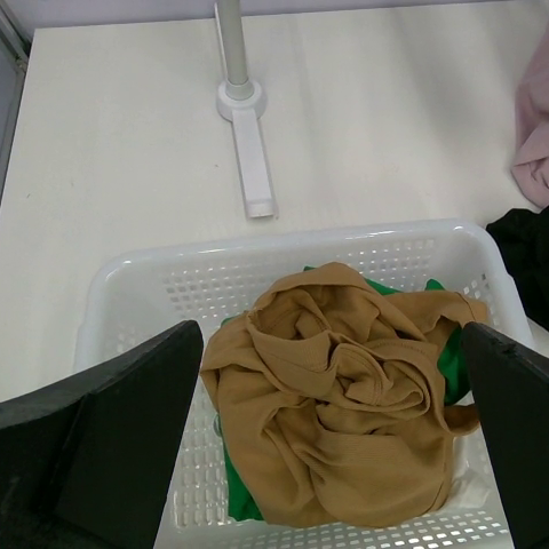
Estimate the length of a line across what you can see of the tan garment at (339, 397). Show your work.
Actual span ≈ 19.7 cm
Endpoints: (329, 522), (350, 269)
Span in pixels = √((350 - 329)² + (522 - 269)²) = 254 px
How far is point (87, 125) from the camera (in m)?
0.565
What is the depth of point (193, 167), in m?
0.544
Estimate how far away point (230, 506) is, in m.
0.359
